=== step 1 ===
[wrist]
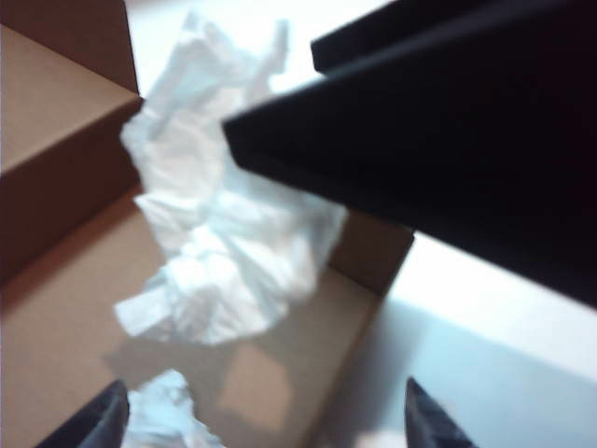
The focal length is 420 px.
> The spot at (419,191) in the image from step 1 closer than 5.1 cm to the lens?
No.
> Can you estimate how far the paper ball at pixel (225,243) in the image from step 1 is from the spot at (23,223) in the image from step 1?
16.1 cm.
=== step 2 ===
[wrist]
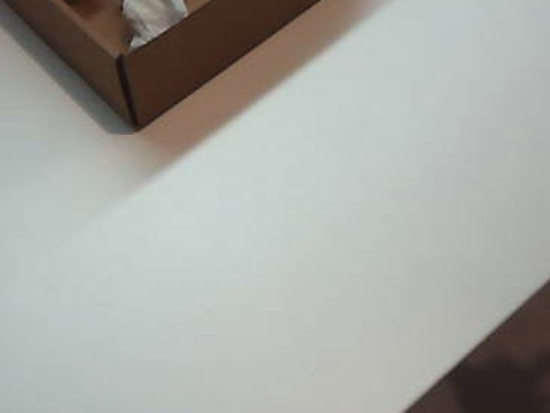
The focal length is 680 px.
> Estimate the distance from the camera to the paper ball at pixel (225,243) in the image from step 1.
12.3 cm.
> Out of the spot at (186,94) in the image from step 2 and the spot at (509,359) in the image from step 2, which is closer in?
The spot at (186,94) in the image from step 2.
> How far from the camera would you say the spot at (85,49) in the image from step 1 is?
26.6 cm.
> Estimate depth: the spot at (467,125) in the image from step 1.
6.5 cm.
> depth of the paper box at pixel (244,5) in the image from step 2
38.0 cm.
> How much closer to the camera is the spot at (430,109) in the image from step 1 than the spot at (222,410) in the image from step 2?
25.1 cm.
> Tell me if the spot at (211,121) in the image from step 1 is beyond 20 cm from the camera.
No.
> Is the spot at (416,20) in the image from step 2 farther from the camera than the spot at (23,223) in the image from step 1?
Yes.
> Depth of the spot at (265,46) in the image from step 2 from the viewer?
42.3 cm.
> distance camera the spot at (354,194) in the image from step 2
37.6 cm.
